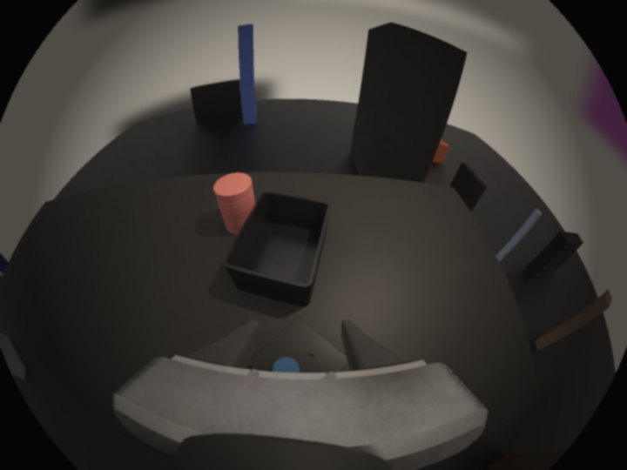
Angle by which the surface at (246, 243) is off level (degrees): 90°
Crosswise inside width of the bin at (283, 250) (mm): 92 mm
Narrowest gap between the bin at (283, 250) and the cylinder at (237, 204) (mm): 10 mm
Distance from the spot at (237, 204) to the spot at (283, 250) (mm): 89 mm
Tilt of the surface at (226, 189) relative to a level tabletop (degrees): 0°
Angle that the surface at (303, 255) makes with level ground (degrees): 0°
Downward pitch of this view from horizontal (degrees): 49°
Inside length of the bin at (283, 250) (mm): 123 mm
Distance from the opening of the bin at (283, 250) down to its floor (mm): 52 mm
